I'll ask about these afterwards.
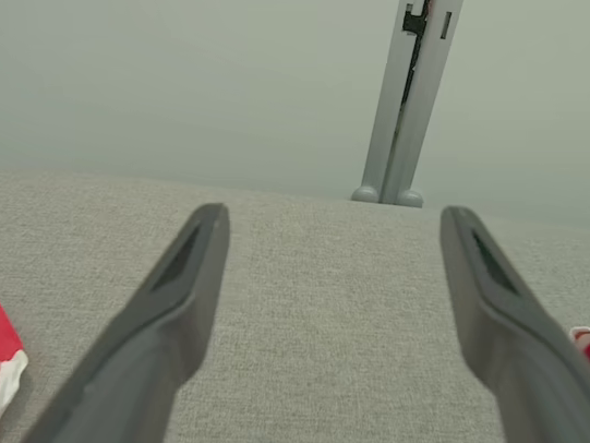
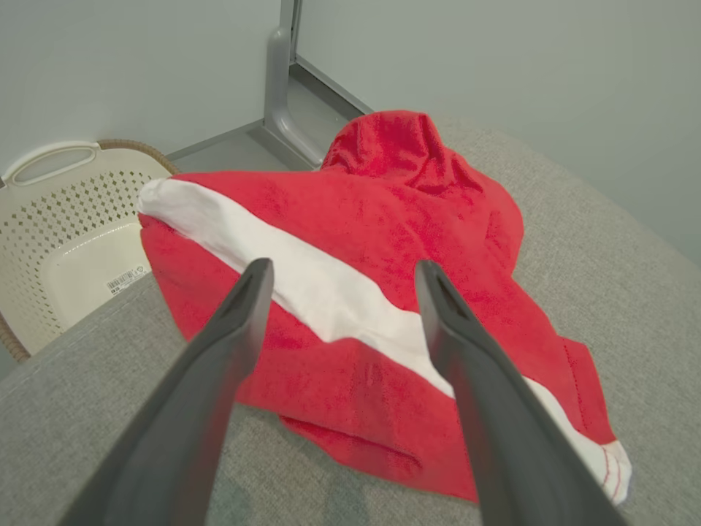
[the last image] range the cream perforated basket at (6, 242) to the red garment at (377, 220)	20 in
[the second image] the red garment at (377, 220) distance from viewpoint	7 in
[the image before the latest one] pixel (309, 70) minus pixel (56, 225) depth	13 in
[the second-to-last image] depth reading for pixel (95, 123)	29 in
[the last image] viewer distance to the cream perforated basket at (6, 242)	16 in
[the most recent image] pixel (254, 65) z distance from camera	22 in
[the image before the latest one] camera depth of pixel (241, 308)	12 in
